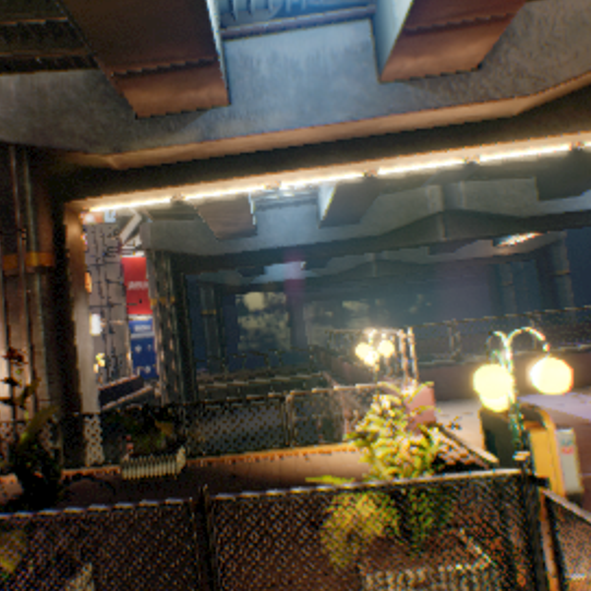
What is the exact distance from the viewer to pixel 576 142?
59.0 ft

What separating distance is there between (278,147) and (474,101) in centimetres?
443

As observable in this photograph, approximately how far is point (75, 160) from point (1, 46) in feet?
9.99

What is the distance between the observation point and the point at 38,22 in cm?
1294

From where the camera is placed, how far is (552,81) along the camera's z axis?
15.6 m

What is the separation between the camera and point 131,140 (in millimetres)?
15277

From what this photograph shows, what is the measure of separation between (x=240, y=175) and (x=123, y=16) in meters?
6.53

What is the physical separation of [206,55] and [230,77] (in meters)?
2.84

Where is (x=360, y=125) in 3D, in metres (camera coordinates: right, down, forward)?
(1.34, -3.87, 15.86)

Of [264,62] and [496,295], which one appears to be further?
[496,295]

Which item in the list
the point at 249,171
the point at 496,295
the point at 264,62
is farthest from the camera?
the point at 496,295

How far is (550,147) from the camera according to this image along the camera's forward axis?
17.9 metres

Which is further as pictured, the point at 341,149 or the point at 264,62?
the point at 341,149

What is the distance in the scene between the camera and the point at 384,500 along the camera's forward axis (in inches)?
237

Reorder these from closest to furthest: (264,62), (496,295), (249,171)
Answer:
(264,62) → (249,171) → (496,295)

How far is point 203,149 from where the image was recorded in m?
15.9

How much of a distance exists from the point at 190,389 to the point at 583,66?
27442 mm

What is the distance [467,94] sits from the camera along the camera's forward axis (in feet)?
51.1

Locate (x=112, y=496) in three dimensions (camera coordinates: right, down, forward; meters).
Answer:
(-3.18, 3.38, 11.69)

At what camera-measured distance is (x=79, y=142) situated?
1523 cm

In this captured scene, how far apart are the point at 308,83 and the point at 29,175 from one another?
6821 millimetres

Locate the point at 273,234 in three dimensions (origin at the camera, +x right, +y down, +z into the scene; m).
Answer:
(-1.43, -3.37, 37.36)

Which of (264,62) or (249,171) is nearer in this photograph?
(264,62)
